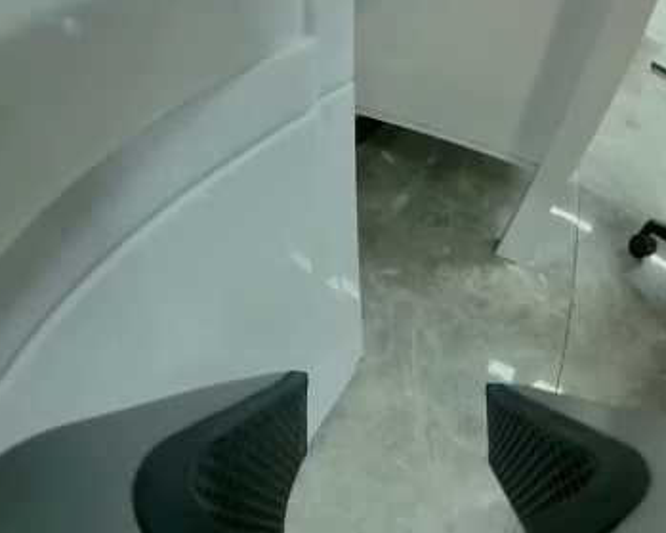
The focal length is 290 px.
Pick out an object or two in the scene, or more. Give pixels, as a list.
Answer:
- cabinet door [197, 180]

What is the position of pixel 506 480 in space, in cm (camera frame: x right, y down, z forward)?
(5.1, 7.0, 6.9)

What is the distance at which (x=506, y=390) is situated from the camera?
7.5 centimetres

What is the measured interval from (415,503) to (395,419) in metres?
0.118

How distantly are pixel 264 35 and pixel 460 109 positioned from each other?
1.395 ft

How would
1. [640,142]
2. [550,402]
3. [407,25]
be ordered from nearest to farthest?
[550,402] < [407,25] < [640,142]

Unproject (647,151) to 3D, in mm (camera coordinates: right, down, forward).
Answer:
(1336, -500, 732)

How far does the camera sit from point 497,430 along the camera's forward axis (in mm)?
78

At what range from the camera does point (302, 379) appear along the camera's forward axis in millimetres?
94

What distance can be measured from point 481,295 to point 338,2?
0.494m

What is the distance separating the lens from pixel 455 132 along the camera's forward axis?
0.418 m

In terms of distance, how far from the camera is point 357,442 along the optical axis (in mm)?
369

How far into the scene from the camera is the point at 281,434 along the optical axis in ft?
0.270

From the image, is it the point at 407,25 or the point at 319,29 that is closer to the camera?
the point at 319,29

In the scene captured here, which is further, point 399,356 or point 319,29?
point 399,356

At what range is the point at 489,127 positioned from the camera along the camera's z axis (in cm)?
37.6

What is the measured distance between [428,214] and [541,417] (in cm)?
57.6

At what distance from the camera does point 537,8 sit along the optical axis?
0.719ft
